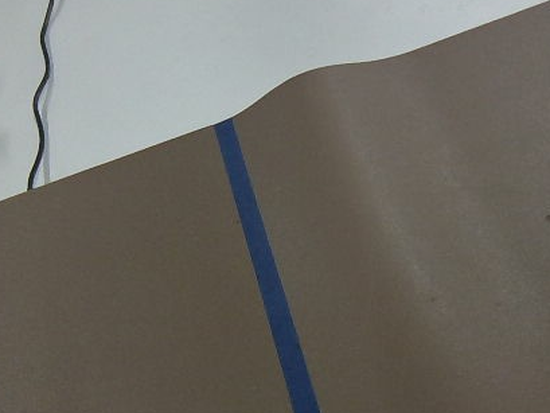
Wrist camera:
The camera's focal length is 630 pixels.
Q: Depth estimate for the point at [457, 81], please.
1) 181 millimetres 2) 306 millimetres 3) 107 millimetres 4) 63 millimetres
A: 2) 306 millimetres
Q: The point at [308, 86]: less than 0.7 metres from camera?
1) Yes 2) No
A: 1) Yes
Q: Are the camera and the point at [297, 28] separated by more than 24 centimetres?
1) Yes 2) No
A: 1) Yes
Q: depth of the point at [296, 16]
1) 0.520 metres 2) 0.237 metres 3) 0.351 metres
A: 1) 0.520 metres
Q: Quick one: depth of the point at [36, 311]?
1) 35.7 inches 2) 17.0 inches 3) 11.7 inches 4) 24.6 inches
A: 3) 11.7 inches
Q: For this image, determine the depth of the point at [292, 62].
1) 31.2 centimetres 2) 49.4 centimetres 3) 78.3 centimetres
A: 2) 49.4 centimetres
